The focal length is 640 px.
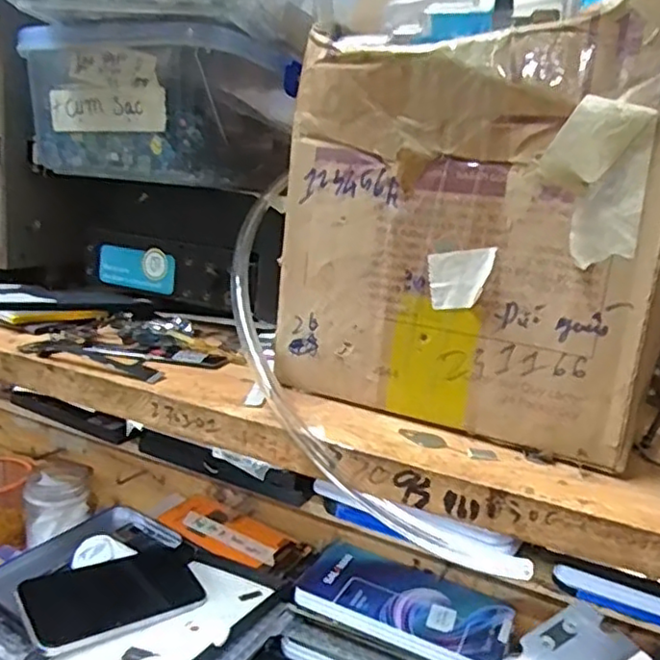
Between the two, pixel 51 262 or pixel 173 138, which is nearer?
pixel 173 138

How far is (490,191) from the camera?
0.849ft

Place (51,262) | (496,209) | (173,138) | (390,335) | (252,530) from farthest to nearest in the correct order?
(252,530) → (51,262) → (173,138) → (390,335) → (496,209)

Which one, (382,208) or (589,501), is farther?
(382,208)

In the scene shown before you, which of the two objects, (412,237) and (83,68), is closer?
(412,237)

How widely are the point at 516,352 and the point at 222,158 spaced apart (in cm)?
20.7

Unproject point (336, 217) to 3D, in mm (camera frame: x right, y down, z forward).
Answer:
(3, -51, 293)

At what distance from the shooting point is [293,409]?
0.292m

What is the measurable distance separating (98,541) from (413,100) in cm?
48.1

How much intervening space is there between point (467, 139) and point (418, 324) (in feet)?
0.258

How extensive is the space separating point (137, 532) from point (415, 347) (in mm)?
467

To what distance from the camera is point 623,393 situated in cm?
24.6

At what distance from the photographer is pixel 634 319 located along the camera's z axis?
0.786 ft

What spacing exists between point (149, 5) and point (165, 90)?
0.142 ft

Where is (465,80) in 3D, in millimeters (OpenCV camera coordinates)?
(52, -95, 249)

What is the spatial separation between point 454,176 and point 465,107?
0.027 meters

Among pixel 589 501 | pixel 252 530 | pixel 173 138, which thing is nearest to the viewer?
pixel 589 501

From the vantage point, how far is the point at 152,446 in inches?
25.74

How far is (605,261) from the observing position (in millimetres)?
242

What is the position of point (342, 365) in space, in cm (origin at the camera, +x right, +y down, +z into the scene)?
(0.6, 1.7, 30.4)

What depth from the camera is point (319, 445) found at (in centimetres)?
26.5

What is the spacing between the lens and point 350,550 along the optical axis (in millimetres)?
632

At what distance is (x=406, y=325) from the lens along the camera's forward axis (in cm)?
28.4
